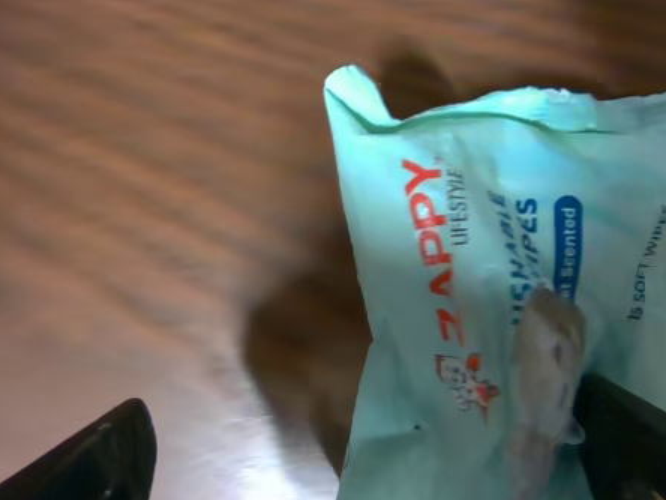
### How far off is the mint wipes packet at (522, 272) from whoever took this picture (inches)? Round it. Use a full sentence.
The camera sees the mint wipes packet at (522, 272) at a depth of 4 inches.

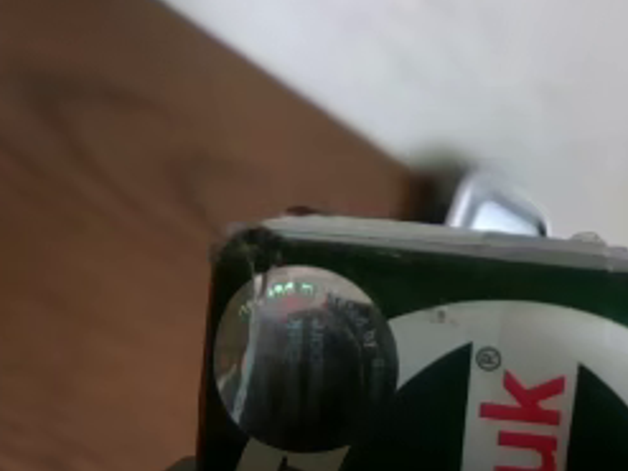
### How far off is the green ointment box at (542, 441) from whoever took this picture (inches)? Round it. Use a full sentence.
The camera sees the green ointment box at (542, 441) at a depth of 3 inches.

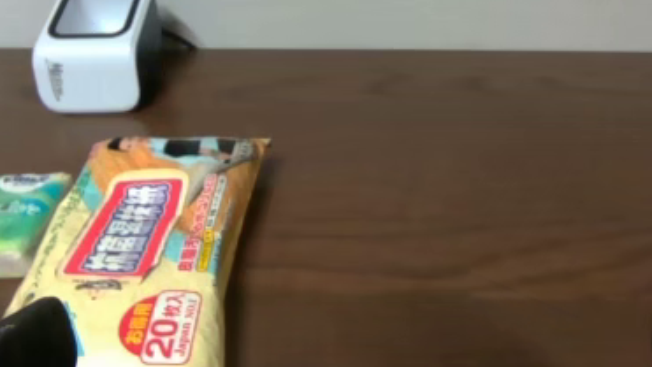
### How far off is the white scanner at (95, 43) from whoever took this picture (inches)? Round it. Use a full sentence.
The camera sees the white scanner at (95, 43) at a depth of 19 inches.

